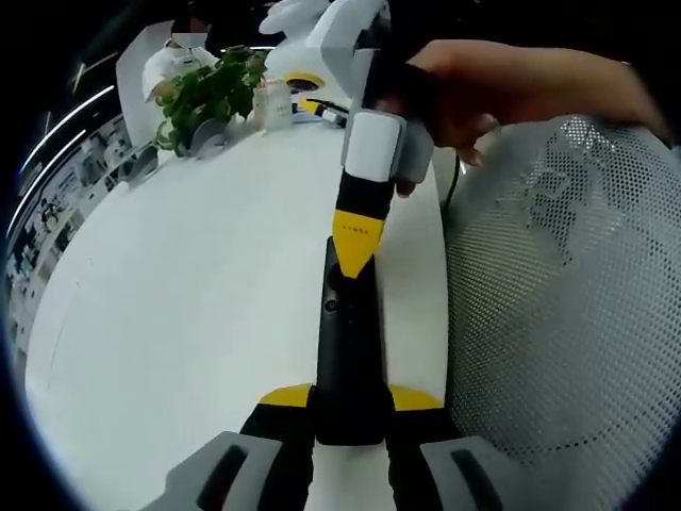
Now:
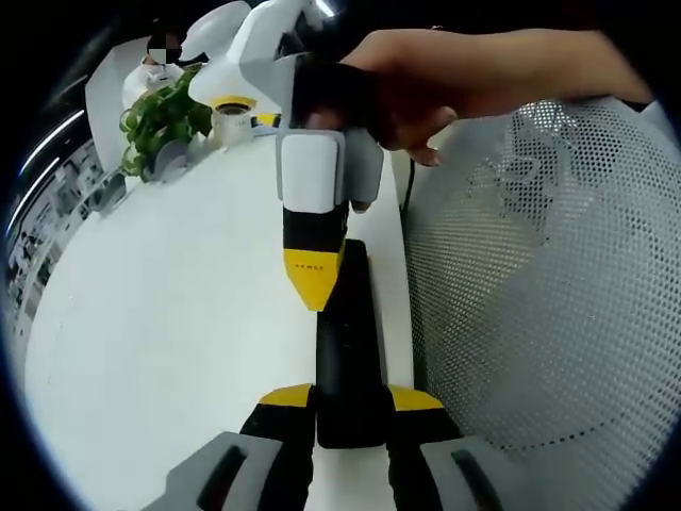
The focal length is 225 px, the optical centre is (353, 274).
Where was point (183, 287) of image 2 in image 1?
[217, 259]
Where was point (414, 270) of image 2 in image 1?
[450, 267]
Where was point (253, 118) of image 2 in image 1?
[294, 105]
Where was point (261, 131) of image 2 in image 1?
[301, 118]
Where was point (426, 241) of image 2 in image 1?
[464, 240]
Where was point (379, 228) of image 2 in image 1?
[419, 223]
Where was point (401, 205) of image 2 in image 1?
[442, 203]
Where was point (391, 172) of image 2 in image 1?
[433, 174]
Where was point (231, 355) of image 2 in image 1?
[264, 329]
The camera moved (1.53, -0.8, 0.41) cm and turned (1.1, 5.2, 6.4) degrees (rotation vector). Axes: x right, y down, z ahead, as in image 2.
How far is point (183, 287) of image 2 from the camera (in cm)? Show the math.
In image 1: (217, 259)
Lens distortion: too large to triangulate
Depth: about 16.7 cm
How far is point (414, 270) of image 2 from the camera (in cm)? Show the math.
In image 1: (450, 267)
Lens distortion: too large to triangulate
Depth: about 19.4 cm
